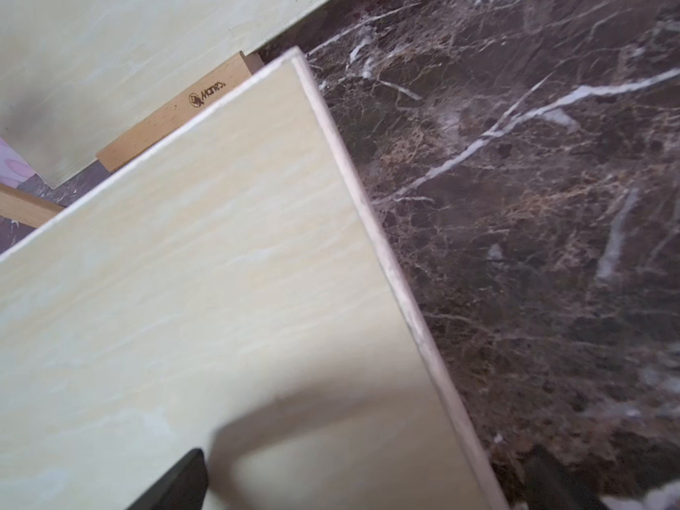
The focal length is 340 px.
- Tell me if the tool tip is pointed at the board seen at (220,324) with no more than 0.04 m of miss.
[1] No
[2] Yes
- [1] No
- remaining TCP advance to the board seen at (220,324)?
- 11 mm.
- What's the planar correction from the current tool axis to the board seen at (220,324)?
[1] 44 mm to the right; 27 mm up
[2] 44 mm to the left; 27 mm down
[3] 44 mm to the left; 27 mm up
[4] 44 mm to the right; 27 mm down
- [3] 44 mm to the left; 27 mm up
